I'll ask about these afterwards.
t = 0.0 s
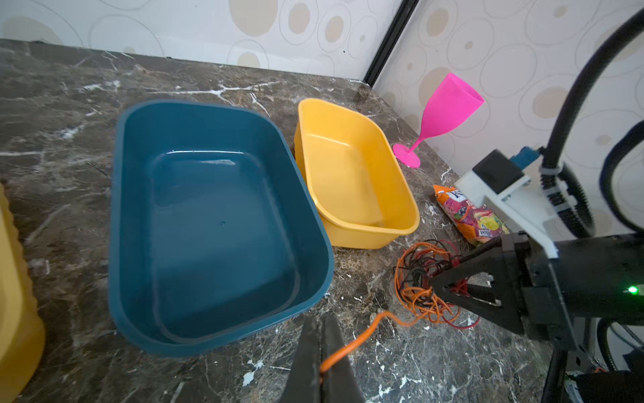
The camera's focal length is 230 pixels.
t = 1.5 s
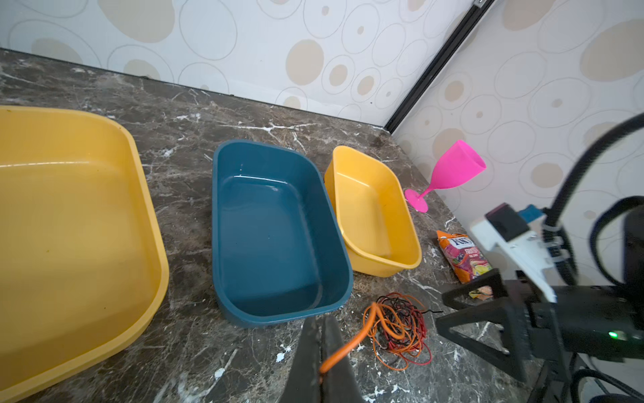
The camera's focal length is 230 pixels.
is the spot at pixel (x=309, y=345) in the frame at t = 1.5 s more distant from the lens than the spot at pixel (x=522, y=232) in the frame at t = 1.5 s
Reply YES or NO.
NO.
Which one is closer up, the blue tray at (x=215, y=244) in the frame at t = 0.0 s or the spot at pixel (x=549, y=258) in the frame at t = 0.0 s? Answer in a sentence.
Between the blue tray at (x=215, y=244) in the frame at t = 0.0 s and the spot at pixel (x=549, y=258) in the frame at t = 0.0 s, the one more in the foreground is the spot at pixel (x=549, y=258) in the frame at t = 0.0 s.
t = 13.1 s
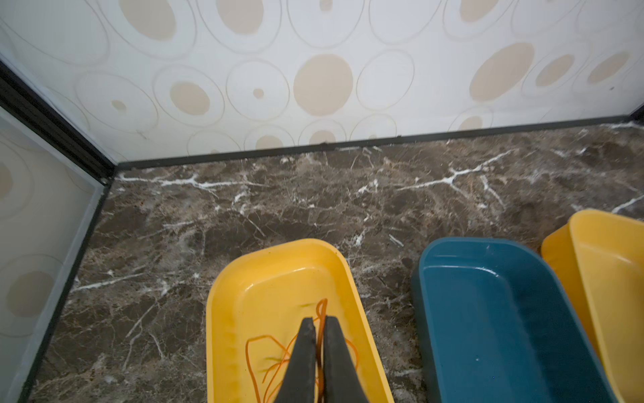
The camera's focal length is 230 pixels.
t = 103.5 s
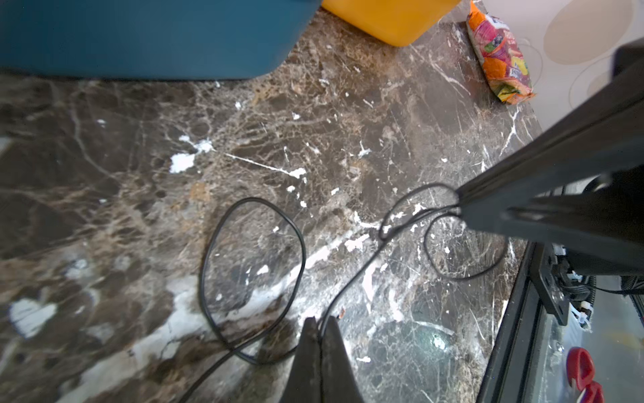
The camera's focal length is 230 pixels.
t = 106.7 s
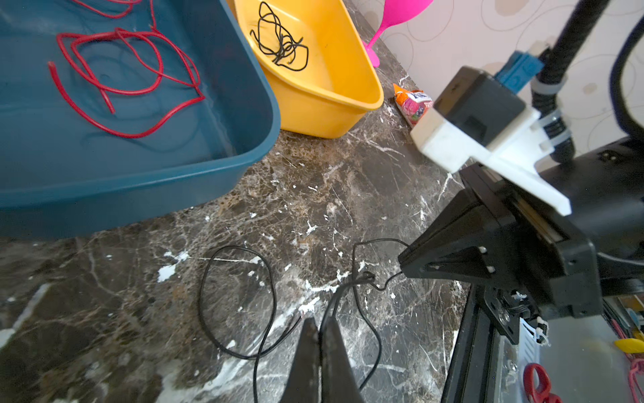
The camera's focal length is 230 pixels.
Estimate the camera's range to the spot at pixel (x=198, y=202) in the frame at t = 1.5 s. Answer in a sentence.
The z-distance from the camera to the spot at pixel (x=198, y=202) in the frame at t = 1.5 s is 31.9 centimeters.
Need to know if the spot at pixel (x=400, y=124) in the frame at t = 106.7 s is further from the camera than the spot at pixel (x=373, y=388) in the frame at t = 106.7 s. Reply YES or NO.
YES.
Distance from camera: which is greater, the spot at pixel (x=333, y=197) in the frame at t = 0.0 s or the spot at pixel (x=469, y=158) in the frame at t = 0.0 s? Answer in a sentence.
From the camera's viewpoint, the farther of the spot at pixel (x=333, y=197) in the frame at t = 0.0 s and the spot at pixel (x=469, y=158) in the frame at t = 0.0 s is the spot at pixel (x=469, y=158) in the frame at t = 0.0 s.
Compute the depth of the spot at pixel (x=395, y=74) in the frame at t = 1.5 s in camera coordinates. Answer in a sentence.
The distance from the camera to the spot at pixel (x=395, y=74) in the frame at t = 1.5 s comes out to 70.9 centimeters.
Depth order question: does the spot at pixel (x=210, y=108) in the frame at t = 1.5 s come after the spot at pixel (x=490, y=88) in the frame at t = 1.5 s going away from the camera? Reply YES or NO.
NO.
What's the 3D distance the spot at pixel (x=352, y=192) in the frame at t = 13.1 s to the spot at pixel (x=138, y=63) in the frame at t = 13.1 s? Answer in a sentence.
The vector from the spot at pixel (x=352, y=192) in the frame at t = 13.1 s to the spot at pixel (x=138, y=63) in the frame at t = 13.1 s has a length of 36.5 centimeters.
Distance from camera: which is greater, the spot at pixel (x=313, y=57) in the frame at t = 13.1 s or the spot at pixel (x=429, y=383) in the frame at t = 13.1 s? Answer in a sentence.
Of the pair the spot at pixel (x=313, y=57) in the frame at t = 13.1 s and the spot at pixel (x=429, y=383) in the frame at t = 13.1 s, the one farther out is the spot at pixel (x=313, y=57) in the frame at t = 13.1 s.
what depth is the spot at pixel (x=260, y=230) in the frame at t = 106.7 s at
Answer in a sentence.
The distance from the camera to the spot at pixel (x=260, y=230) in the frame at t = 106.7 s is 18.1 centimeters.
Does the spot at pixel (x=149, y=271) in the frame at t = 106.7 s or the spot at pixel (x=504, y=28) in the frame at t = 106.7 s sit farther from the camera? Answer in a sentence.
Between the spot at pixel (x=149, y=271) in the frame at t = 106.7 s and the spot at pixel (x=504, y=28) in the frame at t = 106.7 s, the object deeper in the scene is the spot at pixel (x=504, y=28) in the frame at t = 106.7 s.
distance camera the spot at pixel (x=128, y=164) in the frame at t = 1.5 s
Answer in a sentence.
The range from the camera to the spot at pixel (x=128, y=164) in the frame at t = 1.5 s is 26.2 centimeters.
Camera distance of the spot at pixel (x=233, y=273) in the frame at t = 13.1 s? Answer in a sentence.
The distance from the camera to the spot at pixel (x=233, y=273) in the frame at t = 13.1 s comes out to 27.1 centimeters.
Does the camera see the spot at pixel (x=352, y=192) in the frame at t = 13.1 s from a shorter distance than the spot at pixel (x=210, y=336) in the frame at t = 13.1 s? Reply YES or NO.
NO.
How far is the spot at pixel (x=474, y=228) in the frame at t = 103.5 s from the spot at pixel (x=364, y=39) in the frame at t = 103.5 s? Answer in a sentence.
The spot at pixel (x=364, y=39) in the frame at t = 103.5 s lies at a distance from the spot at pixel (x=474, y=228) in the frame at t = 103.5 s of about 16.9 centimeters.
